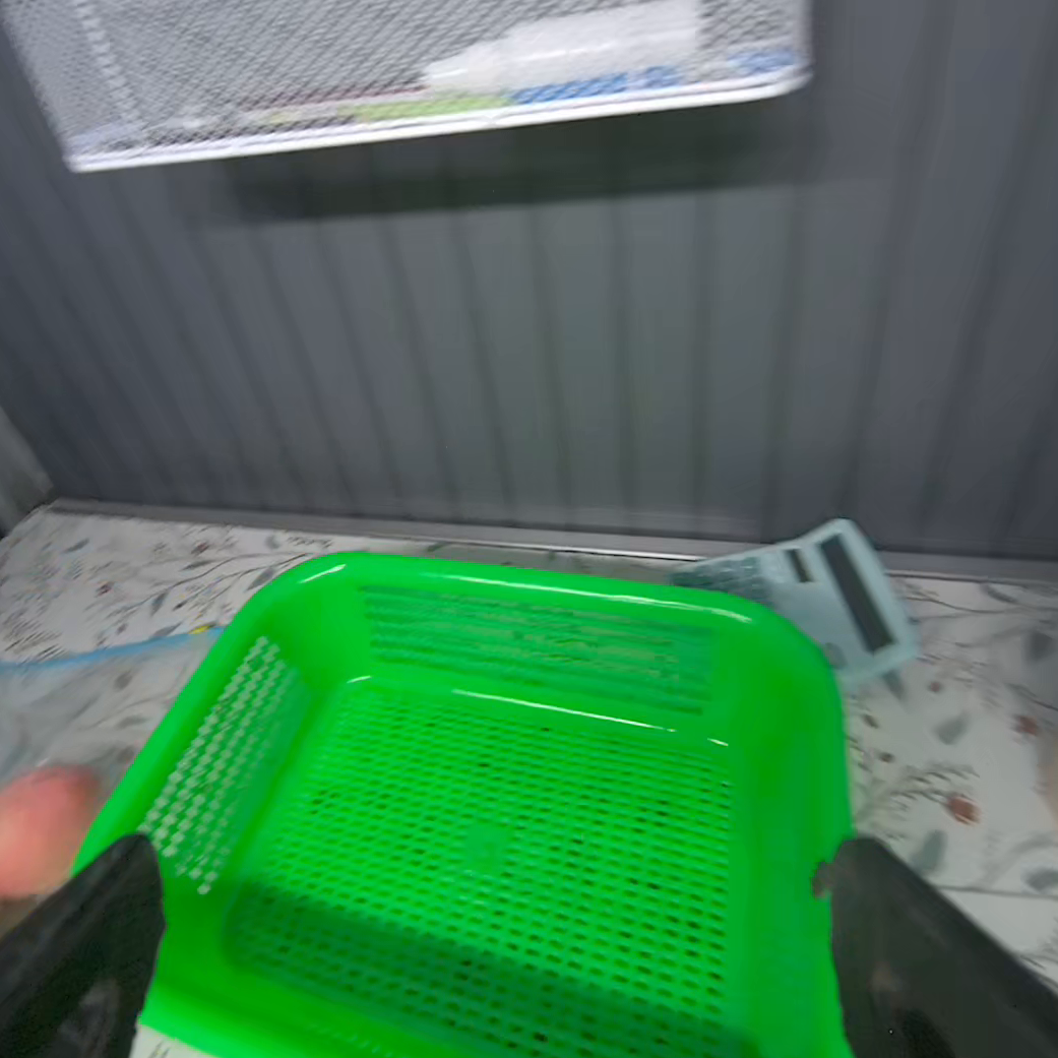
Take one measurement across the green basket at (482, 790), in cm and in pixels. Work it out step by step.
Actual size ≈ 38.3 cm
Edges: (94, 830), (850, 830)
Apparent size = 850 - 94 = 756 px
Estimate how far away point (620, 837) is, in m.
0.409
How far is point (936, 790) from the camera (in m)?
0.406
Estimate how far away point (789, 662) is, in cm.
38.5
